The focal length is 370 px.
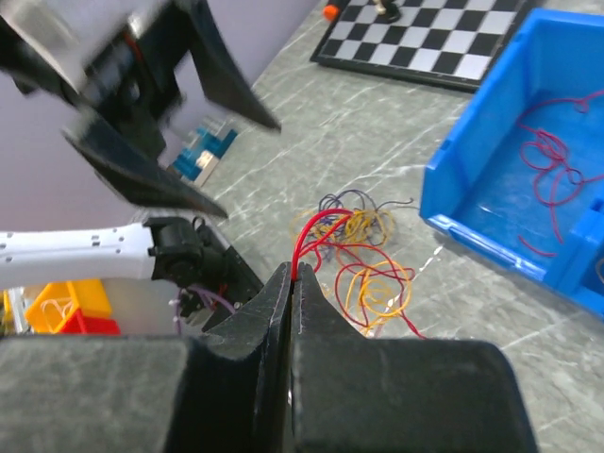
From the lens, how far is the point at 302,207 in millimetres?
586

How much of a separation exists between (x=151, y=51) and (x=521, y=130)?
0.42m

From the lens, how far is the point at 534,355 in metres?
0.38

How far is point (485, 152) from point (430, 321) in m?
0.21

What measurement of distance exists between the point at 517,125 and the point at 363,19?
1.070 ft

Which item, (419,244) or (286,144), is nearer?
(419,244)

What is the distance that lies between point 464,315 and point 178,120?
62.0cm

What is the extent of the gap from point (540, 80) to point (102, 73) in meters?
0.47

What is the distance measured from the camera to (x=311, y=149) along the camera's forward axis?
2.018ft

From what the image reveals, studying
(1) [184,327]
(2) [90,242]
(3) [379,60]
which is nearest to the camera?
(2) [90,242]

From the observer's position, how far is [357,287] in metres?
0.50

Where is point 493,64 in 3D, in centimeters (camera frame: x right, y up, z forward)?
(24.1, 21.0, 48.2)

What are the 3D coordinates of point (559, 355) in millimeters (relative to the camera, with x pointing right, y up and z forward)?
(250, -131, 366)

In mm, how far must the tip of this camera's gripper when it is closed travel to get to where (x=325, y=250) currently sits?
392

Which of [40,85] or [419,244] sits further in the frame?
[419,244]

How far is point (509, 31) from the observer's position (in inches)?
19.16

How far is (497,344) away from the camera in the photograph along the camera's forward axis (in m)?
0.40

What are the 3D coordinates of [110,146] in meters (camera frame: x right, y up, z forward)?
(-0.122, 0.048, 0.226)

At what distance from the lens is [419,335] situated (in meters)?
0.44

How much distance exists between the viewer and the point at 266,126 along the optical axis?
12.57 inches

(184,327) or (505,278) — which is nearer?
(505,278)

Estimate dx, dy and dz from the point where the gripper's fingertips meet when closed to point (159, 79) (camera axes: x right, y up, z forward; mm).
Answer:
(-102, 122, 115)

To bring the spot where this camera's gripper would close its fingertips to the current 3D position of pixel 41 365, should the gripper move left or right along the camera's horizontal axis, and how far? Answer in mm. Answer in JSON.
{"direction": "left", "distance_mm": 18}

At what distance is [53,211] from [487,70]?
2.520 ft

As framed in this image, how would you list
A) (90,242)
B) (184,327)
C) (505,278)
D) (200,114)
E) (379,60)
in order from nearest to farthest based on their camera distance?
(505,278)
(90,242)
(379,60)
(184,327)
(200,114)

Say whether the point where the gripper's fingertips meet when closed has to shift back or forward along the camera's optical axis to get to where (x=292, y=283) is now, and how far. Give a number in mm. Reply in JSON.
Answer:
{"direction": "back", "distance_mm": 30}

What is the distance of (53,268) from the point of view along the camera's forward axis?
1.400 feet
